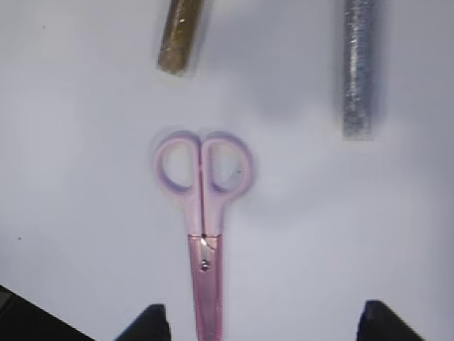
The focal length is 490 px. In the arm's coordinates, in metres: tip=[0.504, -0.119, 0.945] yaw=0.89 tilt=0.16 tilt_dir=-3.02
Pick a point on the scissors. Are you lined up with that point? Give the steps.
Scissors: at (205, 200)
Where the gripper would land: (288, 176)
Offset right in the picture ≈ -0.046 m
Offset up in the picture ≈ -0.014 m
Picture right, in the arm's axes = (cos(yaw), sin(yaw)) = (cos(0.89), sin(0.89)) = (0.629, 0.777)
Picture up, in the arm's axes = (-sin(yaw), cos(yaw)) = (-0.777, 0.629)
Move = offset right × picture right + offset up × picture up = -0.046 × (0.629, 0.777) + (-0.014) × (-0.777, 0.629) = (-0.018, -0.045) m
New position = tip + move = (0.504, -0.119) + (-0.018, -0.045) = (0.486, -0.164) m
Length of the move = √((-0.018)² + (-0.045)²) = 0.048 m
Lined up (within 0.02 m)? 0.048 ≥ 0.02, so no
